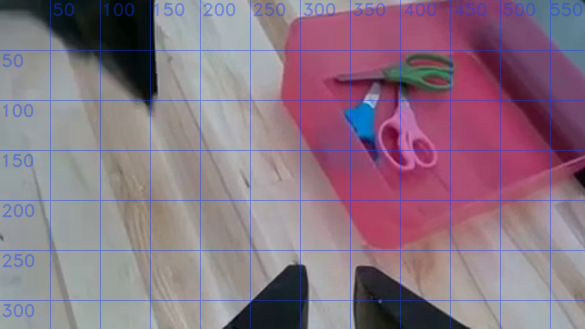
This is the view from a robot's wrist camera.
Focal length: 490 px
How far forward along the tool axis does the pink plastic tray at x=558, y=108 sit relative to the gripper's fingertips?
368 mm

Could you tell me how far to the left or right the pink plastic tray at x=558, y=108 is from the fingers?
Right by 248 mm

